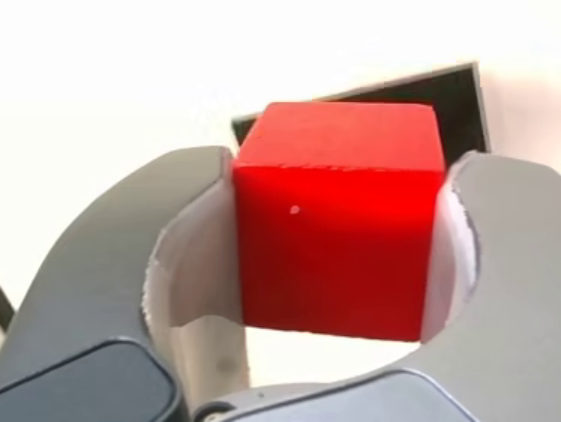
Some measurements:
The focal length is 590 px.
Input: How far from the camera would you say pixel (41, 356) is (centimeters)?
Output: Estimated at 7.2 cm.
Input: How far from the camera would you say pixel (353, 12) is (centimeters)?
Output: Estimated at 21.4 cm.
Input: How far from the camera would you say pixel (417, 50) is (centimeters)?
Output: Estimated at 21.6 cm.
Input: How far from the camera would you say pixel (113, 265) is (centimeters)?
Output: Estimated at 8.5 cm.
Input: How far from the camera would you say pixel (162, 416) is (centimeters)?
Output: Estimated at 6.5 cm.
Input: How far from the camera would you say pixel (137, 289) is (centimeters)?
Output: Estimated at 8.0 cm.
